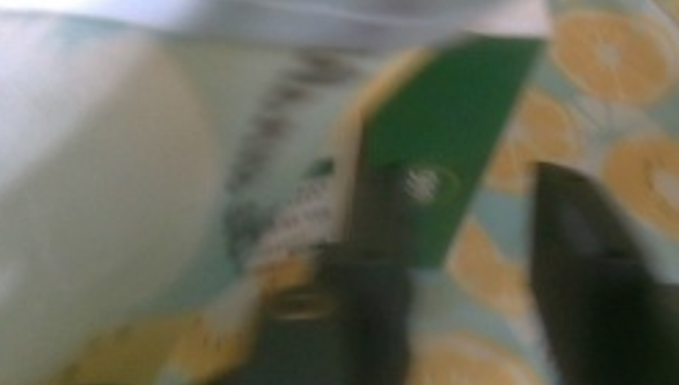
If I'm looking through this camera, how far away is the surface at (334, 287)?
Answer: ~71 mm
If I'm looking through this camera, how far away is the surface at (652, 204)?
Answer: ~172 mm
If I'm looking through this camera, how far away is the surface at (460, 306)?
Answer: ~159 mm
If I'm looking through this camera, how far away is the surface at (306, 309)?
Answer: ~68 mm
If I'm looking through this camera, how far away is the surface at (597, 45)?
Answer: ~210 mm
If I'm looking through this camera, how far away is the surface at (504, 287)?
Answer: ~162 mm
